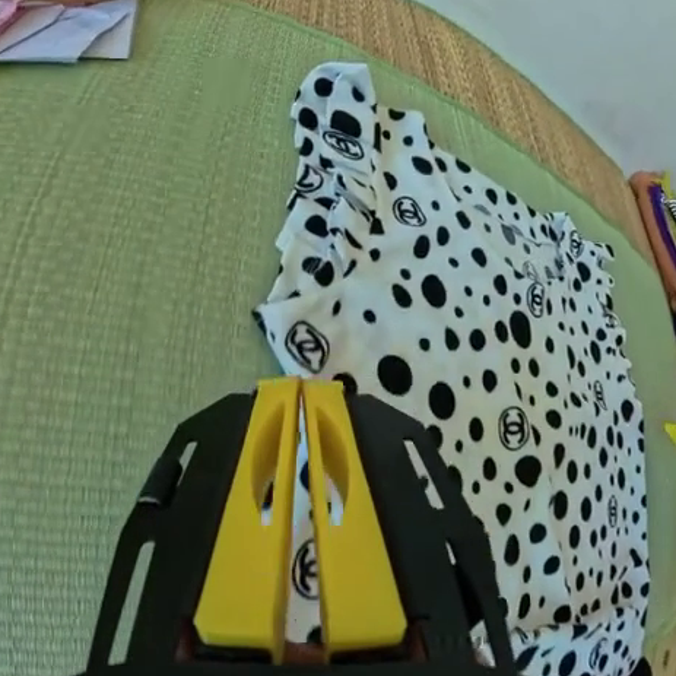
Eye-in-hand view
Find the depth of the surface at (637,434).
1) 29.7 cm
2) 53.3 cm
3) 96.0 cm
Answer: 2
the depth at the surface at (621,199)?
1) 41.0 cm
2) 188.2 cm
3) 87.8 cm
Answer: 3
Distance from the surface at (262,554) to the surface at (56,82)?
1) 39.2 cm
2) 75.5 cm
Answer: 1
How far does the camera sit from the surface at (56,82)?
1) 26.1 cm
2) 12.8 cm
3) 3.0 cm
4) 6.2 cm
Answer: 1
